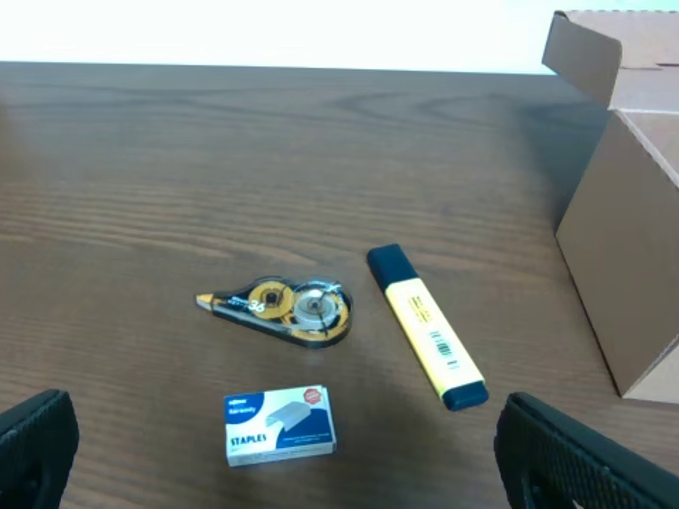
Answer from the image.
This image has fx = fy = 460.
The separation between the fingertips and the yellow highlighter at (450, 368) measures 17.4 cm.
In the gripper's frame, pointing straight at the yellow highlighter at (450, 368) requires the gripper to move down.
